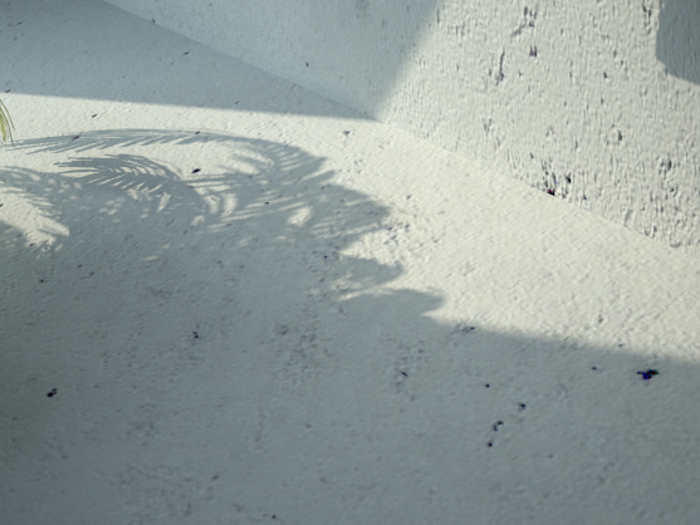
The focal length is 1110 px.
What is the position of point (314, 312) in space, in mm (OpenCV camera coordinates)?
(-43, 60, 1365)

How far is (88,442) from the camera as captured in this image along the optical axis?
1.25 meters

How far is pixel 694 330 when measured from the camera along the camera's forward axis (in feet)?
4.06

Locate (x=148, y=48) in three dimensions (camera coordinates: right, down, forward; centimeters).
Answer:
(-37, -40, 205)

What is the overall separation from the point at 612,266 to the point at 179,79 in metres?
0.90

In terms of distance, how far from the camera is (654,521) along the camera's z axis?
1051 millimetres

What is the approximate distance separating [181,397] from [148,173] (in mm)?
508

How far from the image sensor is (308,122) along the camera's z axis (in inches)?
68.2

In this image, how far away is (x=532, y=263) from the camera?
4.51 feet

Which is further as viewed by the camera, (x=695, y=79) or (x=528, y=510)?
(x=695, y=79)

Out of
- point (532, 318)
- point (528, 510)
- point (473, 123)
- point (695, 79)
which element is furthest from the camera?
point (473, 123)

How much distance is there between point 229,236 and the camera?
1.52m

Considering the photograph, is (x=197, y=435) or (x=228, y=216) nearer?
(x=197, y=435)

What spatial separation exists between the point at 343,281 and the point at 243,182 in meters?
0.30

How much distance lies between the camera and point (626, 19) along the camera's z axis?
1220 millimetres

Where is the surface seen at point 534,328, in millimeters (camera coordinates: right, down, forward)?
(210, 74, 1282)

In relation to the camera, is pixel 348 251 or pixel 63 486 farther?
pixel 348 251

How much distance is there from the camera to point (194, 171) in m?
1.67

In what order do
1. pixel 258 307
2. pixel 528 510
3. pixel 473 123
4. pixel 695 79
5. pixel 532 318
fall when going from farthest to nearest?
pixel 473 123
pixel 258 307
pixel 532 318
pixel 695 79
pixel 528 510

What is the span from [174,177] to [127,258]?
194 mm

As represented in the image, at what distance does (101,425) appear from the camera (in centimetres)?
127

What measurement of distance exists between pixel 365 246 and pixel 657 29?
0.47 meters

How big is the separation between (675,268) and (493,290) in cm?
21
